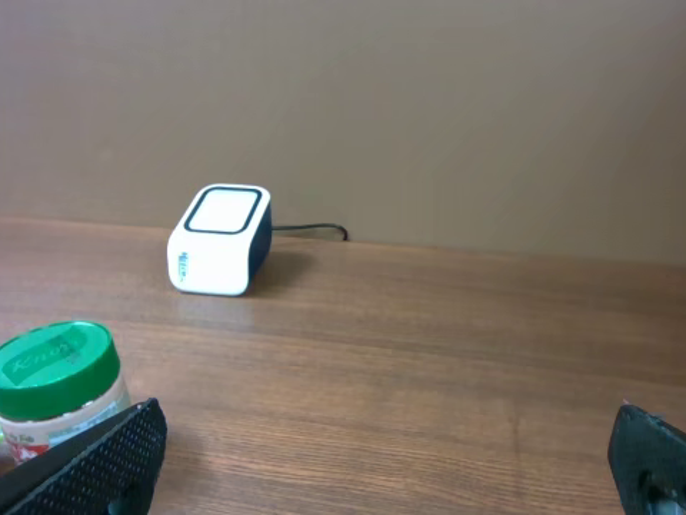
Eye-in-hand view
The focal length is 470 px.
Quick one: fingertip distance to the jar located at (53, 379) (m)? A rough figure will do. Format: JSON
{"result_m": 0.24}
